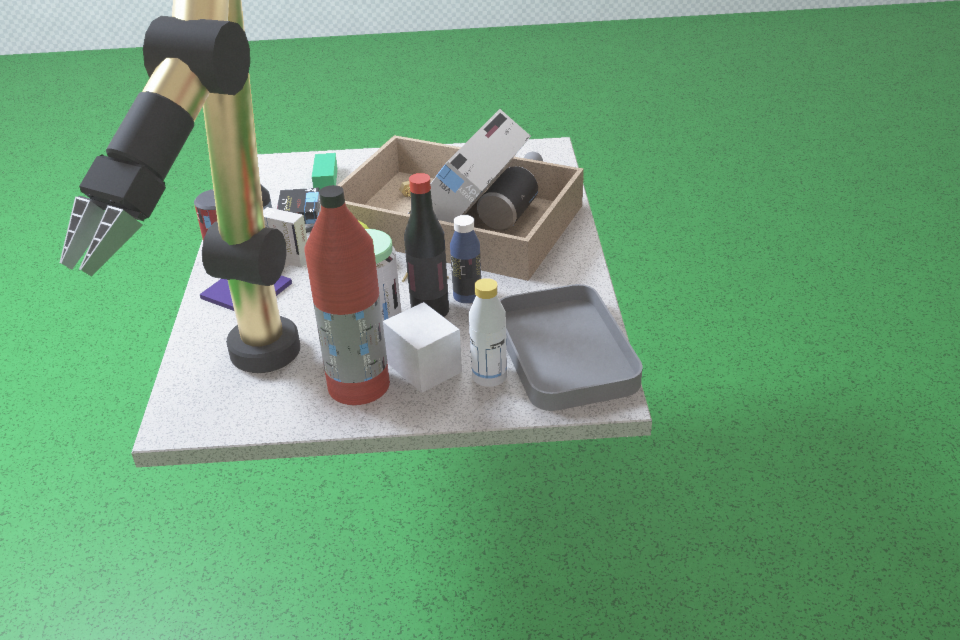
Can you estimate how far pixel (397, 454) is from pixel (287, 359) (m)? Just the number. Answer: 0.91
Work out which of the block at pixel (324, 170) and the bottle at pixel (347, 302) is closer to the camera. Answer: bottle
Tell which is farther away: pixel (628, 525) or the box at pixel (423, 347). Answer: pixel (628, 525)
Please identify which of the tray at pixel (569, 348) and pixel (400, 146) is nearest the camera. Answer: tray at pixel (569, 348)
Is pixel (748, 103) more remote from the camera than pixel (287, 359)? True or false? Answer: True
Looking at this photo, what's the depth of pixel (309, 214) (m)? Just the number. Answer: 1.73
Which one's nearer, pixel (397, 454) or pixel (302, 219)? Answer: pixel (302, 219)
